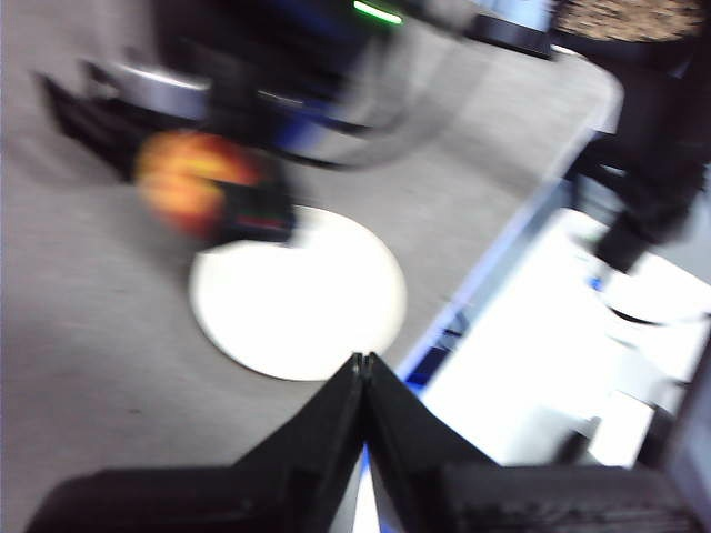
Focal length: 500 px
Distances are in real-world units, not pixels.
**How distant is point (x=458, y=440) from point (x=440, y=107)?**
0.701 m

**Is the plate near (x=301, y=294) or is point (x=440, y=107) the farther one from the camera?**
point (x=440, y=107)

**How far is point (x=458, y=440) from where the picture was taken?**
0.087 m

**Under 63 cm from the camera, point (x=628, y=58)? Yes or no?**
no

